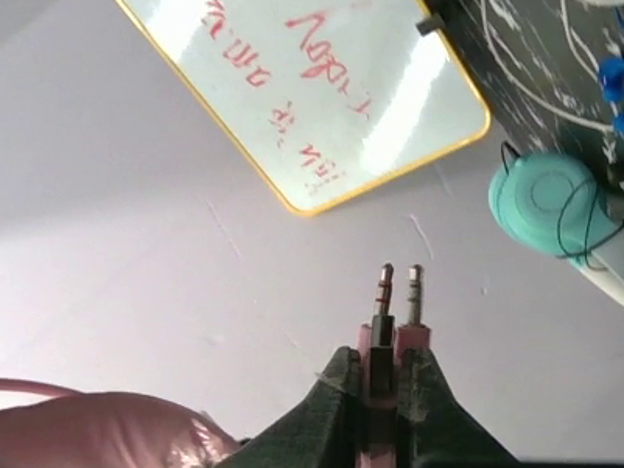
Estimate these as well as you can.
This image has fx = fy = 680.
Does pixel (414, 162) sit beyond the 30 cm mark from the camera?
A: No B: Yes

B

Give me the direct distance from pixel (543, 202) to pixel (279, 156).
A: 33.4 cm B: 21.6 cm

A

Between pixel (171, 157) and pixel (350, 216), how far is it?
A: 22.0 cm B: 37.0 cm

A

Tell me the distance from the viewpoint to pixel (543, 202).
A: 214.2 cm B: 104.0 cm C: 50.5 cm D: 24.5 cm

C

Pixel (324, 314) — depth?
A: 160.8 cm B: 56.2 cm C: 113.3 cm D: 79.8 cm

D

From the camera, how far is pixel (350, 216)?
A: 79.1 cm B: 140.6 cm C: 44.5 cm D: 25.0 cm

A

